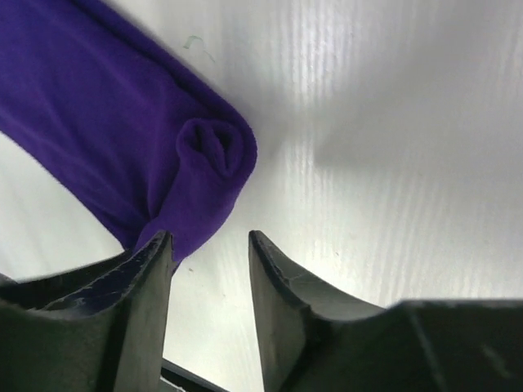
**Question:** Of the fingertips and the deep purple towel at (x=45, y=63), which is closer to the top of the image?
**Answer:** The deep purple towel at (x=45, y=63) is nearer the top of the image than the fingertips.

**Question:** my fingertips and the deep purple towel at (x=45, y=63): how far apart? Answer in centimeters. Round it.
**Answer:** Around 16 cm to the deep purple towel.

